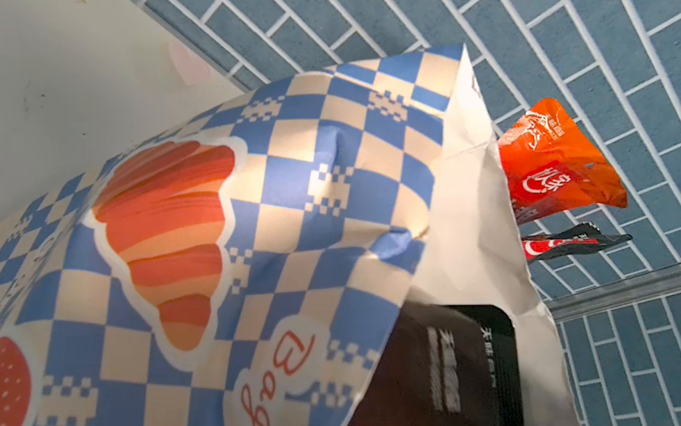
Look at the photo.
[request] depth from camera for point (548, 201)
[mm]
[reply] 501 mm
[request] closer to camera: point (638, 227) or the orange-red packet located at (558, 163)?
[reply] the orange-red packet located at (558, 163)
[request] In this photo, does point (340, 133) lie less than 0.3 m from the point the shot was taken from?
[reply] yes
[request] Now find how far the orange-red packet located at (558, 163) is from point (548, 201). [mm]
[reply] 63 mm
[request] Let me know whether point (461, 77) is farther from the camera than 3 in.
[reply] yes
